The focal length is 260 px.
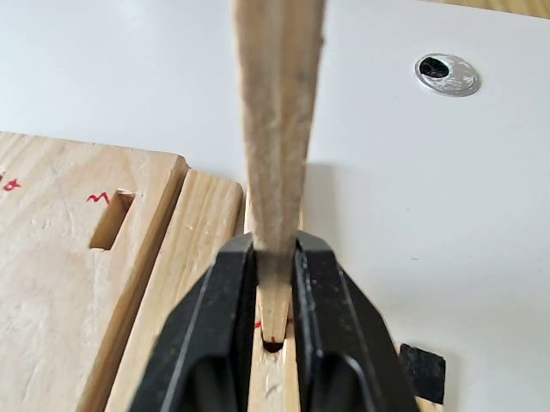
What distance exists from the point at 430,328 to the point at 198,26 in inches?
13.33

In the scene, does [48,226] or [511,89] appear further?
[511,89]

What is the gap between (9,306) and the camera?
0.414 ft

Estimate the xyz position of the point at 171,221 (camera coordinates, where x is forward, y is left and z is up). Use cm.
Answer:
(15.2, 6.0, 0.0)

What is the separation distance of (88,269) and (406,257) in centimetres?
18.4

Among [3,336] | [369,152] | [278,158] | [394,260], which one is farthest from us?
[369,152]

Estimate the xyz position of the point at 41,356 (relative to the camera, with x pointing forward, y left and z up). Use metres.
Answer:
(0.117, 0.106, -0.062)

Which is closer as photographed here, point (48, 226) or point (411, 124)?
point (48, 226)

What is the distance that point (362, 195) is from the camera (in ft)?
0.620

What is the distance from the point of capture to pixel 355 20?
28.2 centimetres

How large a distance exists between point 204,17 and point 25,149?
223 millimetres

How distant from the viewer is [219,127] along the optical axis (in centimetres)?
21.4

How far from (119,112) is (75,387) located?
0.660 ft

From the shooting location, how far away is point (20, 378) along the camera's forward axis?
0.113m

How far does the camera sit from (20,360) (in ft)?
0.380

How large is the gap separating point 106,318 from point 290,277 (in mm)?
96

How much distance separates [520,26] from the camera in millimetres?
287

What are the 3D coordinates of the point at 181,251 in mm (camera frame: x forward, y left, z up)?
(144, 51, -17)

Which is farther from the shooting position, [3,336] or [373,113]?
[373,113]

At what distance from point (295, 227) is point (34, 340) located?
5.39 inches

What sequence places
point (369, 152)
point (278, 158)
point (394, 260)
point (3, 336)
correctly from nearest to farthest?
1. point (278, 158)
2. point (3, 336)
3. point (394, 260)
4. point (369, 152)

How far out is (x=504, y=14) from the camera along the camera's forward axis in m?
0.297

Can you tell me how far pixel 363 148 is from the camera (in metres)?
0.208
